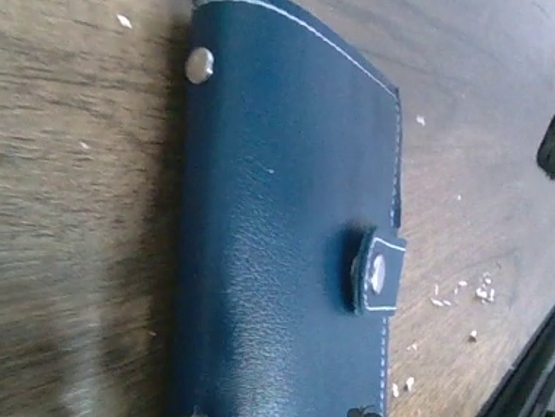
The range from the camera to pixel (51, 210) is 93 mm.
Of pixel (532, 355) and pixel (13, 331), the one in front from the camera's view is pixel (13, 331).
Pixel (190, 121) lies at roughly 109 mm from the camera.
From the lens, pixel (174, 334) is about 109 mm away.
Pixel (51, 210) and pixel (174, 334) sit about 33 mm from each other.
